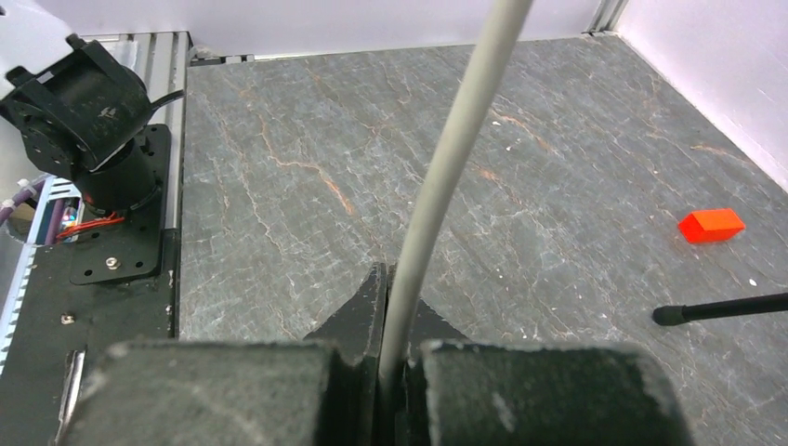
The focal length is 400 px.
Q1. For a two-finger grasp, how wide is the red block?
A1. about 3.5 centimetres

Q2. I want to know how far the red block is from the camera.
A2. about 42.0 centimetres

